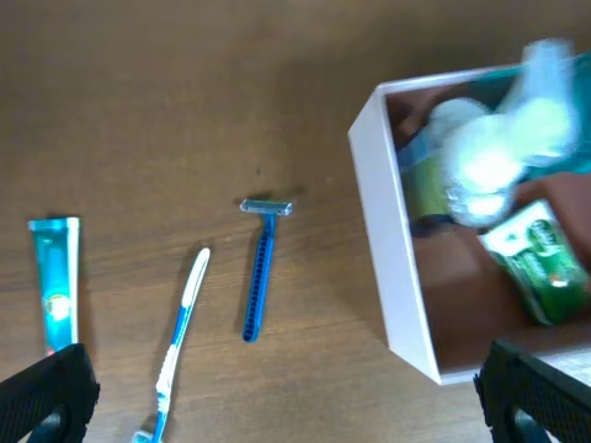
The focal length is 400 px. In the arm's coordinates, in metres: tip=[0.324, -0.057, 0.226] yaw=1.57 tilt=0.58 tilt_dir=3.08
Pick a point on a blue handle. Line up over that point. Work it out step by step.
Blue handle: pixel (260, 277)
Going straight down, the gripper lands at: (277, 298)
Offset right in the image ≈ -0.014 m
Offset up in the image ≈ 0.017 m
Image right, in the arm's axes = (cos(yaw), sin(yaw)) = (cos(1.57), sin(1.57)) = (0.001, 1.000)
Image up, in the arm's axes = (-sin(yaw), cos(yaw)) = (-1.000, 0.001)
Move = offset right · image right + offset up · image up = -0.014 · (0.001, 1.000) + 0.017 · (-1.000, 0.001) = (-0.017, -0.014) m
Goal = tip + move = (0.324, -0.057) + (-0.017, -0.014) = (0.307, -0.071) m
Length of the move = √((-0.017)² + (-0.014)²) = 0.022 m
Already lined up (within 0.02 m)? 0.022 ≥ 0.02, so no
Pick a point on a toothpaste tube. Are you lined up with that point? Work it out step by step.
Toothpaste tube: pixel (56, 231)
Going straight down, the gripper lands at: (277, 298)
Offset right in the image ≈ -0.177 m
Offset up in the image ≈ 0.051 m
Image right, in the arm's axes = (cos(yaw), sin(yaw)) = (cos(1.57), sin(1.57)) = (0.001, 1.000)
Image up, in the arm's axes = (-sin(yaw), cos(yaw)) = (-1.000, 0.001)
Move = offset right · image right + offset up · image up = -0.177 · (0.001, 1.000) + 0.051 · (-1.000, 0.001) = (-0.051, -0.177) m
Goal = tip + move = (0.324, -0.057) + (-0.051, -0.177) = (0.273, -0.234) m
Length of the move = √((-0.051)² + (-0.177)²) = 0.184 m
Lined up (within 0.02 m)? 0.184 ≥ 0.02, so no
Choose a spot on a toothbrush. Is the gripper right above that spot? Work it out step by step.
Toothbrush: pixel (188, 295)
Going straight down, the gripper lands at: (277, 298)
Offset right in the image ≈ -0.070 m
Offset up in the image ≈ 0.002 m
Image right, in the arm's axes = (cos(yaw), sin(yaw)) = (cos(1.57), sin(1.57)) = (0.001, 1.000)
Image up, in the arm's axes = (-sin(yaw), cos(yaw)) = (-1.000, 0.001)
Move = offset right · image right + offset up · image up = -0.070 · (0.001, 1.000) + 0.002 · (-1.000, 0.001) = (-0.002, -0.070) m
Goal = tip + move = (0.324, -0.057) + (-0.002, -0.070) = (0.322, -0.127) m
Length of the move = √((-0.002)² + (-0.070)²) = 0.070 m
Lined up (within 0.02 m)? 0.070 ≥ 0.02, so no
